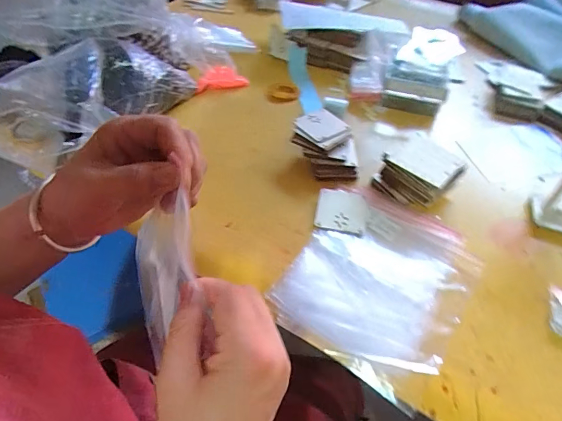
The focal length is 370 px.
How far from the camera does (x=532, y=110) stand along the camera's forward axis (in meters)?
0.732

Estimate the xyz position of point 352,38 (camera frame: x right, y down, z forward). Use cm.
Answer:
(15.2, -36.6, 78.1)

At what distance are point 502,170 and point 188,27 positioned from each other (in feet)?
2.363

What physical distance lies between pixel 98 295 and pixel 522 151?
36.56 inches

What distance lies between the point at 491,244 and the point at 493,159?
343 mm

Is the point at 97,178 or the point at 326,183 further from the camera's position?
the point at 326,183

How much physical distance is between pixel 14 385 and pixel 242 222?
1.119 ft

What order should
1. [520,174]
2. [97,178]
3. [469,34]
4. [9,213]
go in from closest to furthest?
1. [97,178]
2. [9,213]
3. [520,174]
4. [469,34]

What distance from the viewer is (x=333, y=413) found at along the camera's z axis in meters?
0.508

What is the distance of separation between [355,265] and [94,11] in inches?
23.21

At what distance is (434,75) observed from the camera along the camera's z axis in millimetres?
748

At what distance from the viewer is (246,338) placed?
210mm

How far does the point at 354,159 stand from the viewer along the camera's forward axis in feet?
1.926

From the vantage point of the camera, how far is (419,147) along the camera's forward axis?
582mm

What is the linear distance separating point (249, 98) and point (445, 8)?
0.664m

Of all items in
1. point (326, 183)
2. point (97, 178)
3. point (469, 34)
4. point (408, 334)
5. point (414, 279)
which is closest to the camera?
point (97, 178)

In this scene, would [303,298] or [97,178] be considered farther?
[303,298]

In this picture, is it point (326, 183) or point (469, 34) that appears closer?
point (326, 183)

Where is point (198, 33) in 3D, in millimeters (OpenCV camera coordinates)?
(-170, -365, 760)

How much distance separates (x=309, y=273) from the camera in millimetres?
480

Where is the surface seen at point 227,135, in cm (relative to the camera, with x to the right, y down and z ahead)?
(-10.0, -13.8, 68.1)

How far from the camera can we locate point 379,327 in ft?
1.426

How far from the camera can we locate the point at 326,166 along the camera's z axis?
59.4 centimetres
